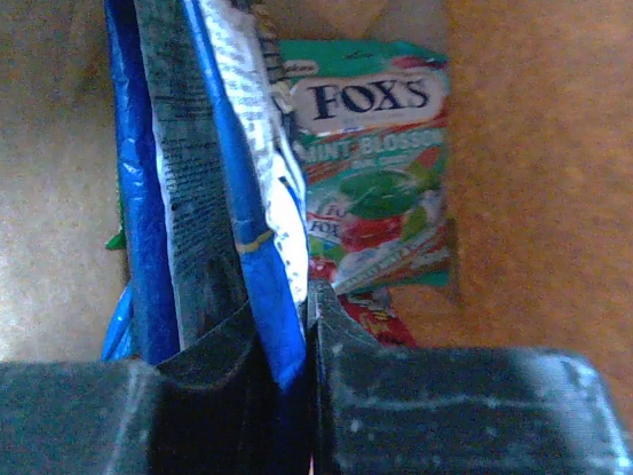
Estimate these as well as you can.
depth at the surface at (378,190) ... 27.8 cm.
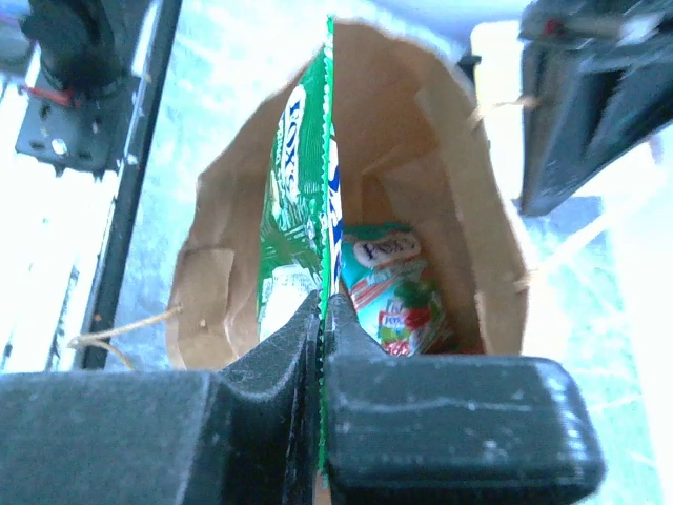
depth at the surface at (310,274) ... 17.1 cm.
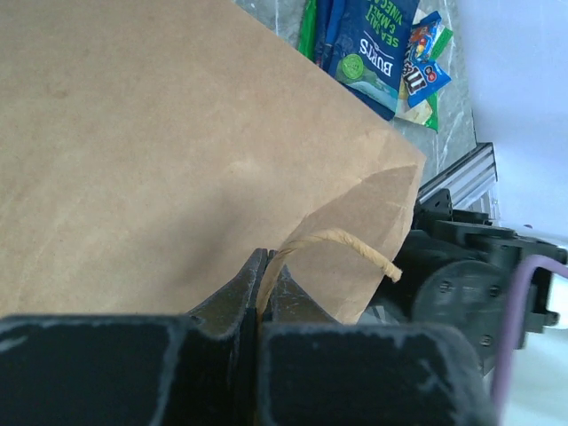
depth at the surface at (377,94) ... 46.5 cm.
